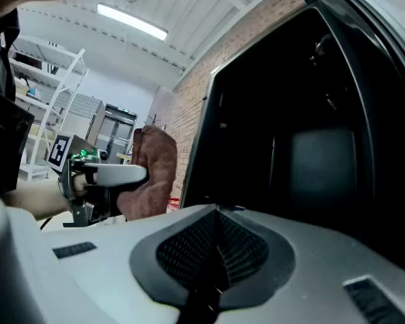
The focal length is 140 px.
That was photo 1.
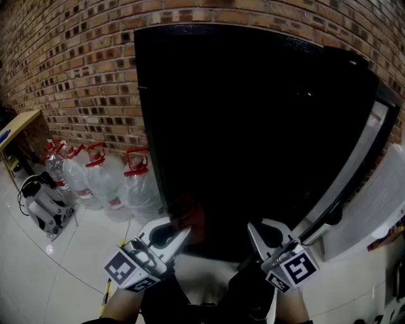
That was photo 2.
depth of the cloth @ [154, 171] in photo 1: 19cm
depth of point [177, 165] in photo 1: 146cm
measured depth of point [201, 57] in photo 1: 175cm
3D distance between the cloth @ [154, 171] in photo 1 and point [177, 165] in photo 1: 128cm
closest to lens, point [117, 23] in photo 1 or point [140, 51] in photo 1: point [117, 23] in photo 1
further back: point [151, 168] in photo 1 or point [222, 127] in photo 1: point [222, 127] in photo 1
